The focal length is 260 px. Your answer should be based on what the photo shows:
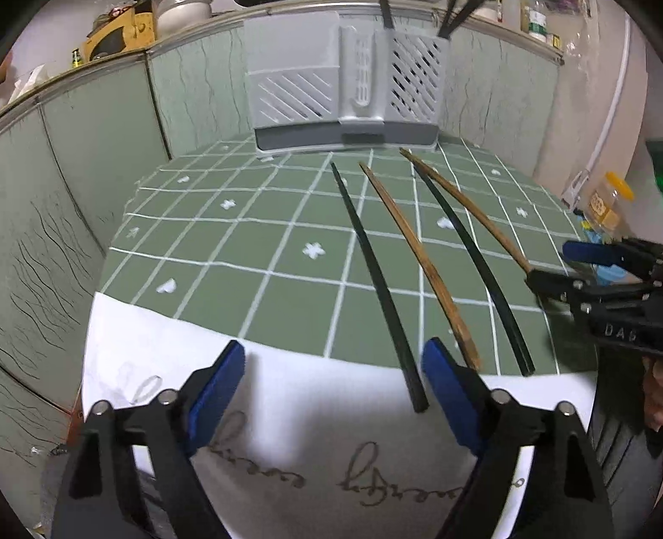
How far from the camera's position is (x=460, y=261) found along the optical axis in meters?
0.17

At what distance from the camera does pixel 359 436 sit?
0.10 m

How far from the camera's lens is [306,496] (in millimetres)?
79

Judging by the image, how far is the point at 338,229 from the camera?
19.4cm

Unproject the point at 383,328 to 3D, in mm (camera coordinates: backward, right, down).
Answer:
(-138, 29, 32)

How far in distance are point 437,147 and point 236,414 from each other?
388 millimetres

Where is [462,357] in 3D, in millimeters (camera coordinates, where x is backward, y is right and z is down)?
(-123, 71, 47)

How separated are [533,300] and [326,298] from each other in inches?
5.79

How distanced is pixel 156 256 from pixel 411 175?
0.852 ft

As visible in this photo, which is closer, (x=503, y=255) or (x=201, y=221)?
(x=503, y=255)

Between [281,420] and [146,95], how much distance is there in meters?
1.02

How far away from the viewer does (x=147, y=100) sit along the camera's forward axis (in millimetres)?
587

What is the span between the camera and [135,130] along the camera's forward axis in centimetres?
58.1

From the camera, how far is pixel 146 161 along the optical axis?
2.224 feet

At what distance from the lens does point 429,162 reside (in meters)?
0.28

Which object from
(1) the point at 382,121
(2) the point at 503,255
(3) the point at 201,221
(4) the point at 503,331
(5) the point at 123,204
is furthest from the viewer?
(5) the point at 123,204

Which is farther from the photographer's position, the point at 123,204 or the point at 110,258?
the point at 123,204

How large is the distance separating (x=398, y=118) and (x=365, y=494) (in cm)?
35.2

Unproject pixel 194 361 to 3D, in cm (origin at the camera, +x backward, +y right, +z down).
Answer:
(-12.4, -7.6, 5.0)

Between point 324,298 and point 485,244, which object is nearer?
point 324,298

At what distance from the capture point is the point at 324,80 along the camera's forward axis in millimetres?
236

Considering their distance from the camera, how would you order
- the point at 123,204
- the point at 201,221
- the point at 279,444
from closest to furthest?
the point at 279,444 < the point at 201,221 < the point at 123,204

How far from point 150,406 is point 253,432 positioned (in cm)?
5.5
